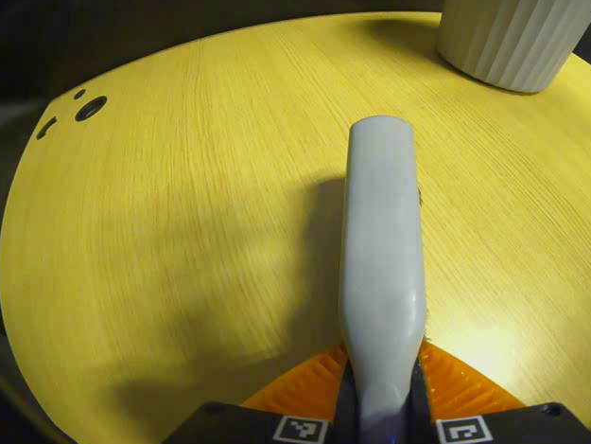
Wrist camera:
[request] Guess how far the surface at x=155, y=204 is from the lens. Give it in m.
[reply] 0.215 metres
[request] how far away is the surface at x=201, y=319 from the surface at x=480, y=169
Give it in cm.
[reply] 23.9 centimetres
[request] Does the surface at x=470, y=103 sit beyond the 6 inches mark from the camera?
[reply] yes
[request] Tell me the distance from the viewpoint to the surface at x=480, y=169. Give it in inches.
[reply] 8.1 inches
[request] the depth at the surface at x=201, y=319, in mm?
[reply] 172 millimetres
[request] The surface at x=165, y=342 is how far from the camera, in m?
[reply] 0.167 metres
